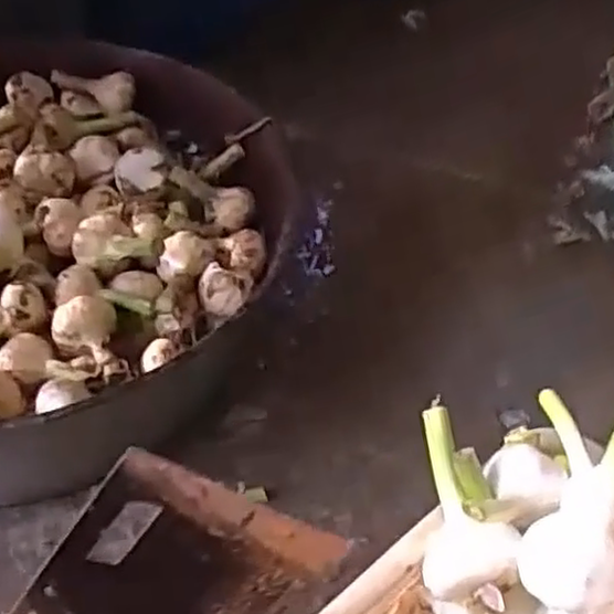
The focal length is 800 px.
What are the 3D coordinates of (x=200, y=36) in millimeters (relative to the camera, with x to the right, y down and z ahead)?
(-190, -474, 1452)

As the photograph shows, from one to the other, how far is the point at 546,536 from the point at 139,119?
2.459 feet

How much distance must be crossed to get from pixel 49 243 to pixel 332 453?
37.4 cm

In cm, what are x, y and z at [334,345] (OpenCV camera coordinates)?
(3.4, 5.1, 101.7)

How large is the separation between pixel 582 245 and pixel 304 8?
25.59 inches

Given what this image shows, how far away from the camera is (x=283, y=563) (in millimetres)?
156

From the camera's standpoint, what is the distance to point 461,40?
1.579 metres

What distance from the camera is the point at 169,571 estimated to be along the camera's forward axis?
0.161m

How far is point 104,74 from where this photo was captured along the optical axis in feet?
3.355

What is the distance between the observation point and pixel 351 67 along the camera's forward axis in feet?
5.073

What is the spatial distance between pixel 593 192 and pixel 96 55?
71.3cm

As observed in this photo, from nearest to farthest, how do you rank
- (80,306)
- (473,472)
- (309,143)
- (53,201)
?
(473,472)
(80,306)
(53,201)
(309,143)

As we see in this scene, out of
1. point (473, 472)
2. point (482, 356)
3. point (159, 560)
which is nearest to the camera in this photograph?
point (159, 560)

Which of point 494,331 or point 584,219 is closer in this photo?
point 494,331

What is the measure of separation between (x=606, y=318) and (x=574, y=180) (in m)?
0.323

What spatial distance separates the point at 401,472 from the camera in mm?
806

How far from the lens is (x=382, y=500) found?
80.3 centimetres

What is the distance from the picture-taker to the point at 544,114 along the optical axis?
1.622m

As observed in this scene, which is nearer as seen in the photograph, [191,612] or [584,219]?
[191,612]

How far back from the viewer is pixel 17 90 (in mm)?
1007

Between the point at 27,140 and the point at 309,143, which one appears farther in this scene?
the point at 309,143

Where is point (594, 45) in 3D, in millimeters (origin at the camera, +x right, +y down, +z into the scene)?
(551, -496, 1591)
